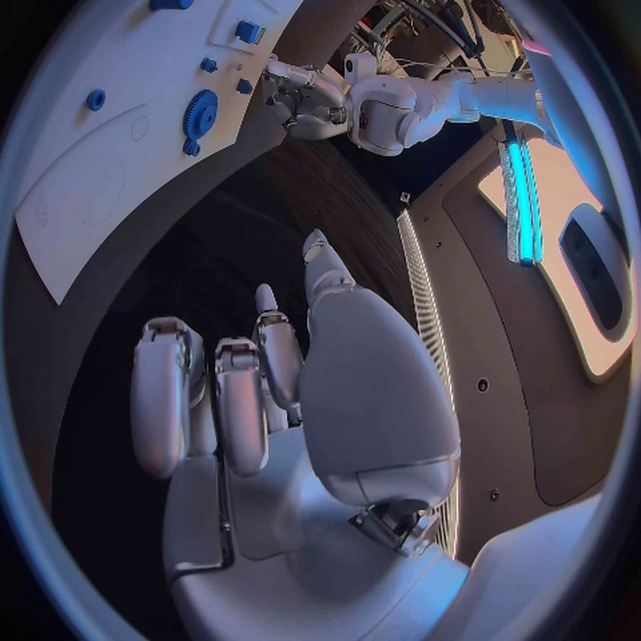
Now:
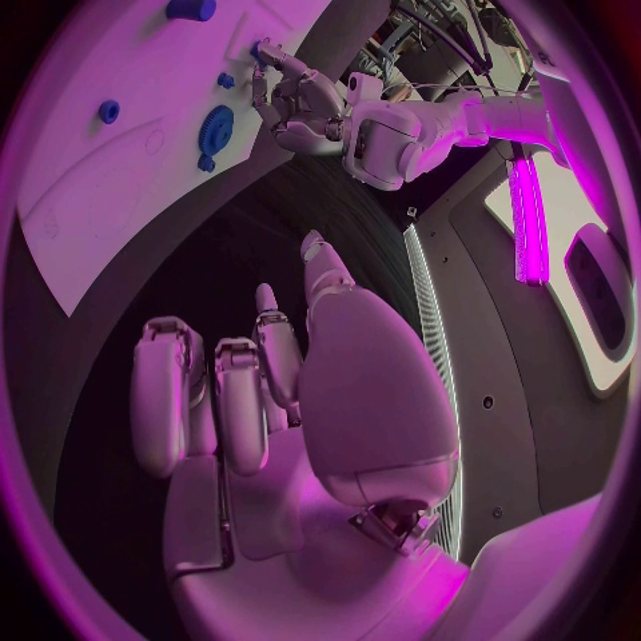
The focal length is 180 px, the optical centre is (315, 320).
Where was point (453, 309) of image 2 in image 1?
[447, 293]
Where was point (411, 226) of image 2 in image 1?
[405, 211]
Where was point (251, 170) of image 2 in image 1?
[239, 154]
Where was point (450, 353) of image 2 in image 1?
[445, 337]
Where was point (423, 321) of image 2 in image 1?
[418, 305]
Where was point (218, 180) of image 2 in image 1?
[204, 165]
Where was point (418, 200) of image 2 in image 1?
[411, 186]
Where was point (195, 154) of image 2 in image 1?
[180, 138]
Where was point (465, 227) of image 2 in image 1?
[458, 212]
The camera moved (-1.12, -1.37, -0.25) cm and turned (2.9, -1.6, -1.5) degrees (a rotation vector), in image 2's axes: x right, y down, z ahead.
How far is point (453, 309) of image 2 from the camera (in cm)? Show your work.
Match in image 1: (447, 293)
Lens distortion: too large to triangulate
Depth by eye ≈ 144.9 cm
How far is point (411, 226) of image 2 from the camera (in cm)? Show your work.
Match in image 1: (405, 211)
Lens distortion: too large to triangulate
Depth by eye ≈ 250.6 cm
